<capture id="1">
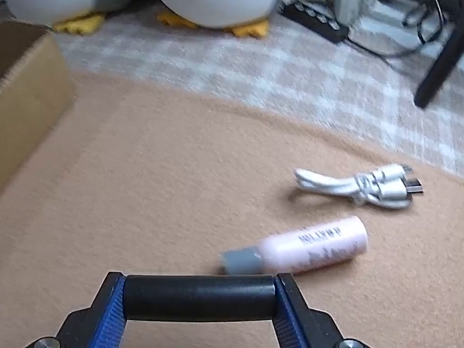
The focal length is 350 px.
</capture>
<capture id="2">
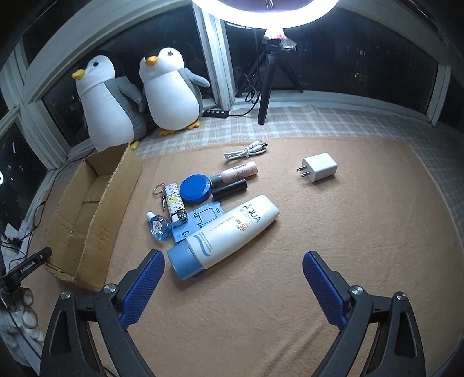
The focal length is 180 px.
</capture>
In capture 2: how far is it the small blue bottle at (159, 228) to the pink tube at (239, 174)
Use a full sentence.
The distance from the small blue bottle at (159, 228) to the pink tube at (239, 174) is 13.9 centimetres.

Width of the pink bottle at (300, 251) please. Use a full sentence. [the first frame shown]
The estimated width of the pink bottle at (300, 251) is 2.1 centimetres.

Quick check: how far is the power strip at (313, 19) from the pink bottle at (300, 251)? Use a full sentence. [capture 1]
The straight-line distance between the power strip at (313, 19) and the pink bottle at (300, 251) is 22.7 centimetres.

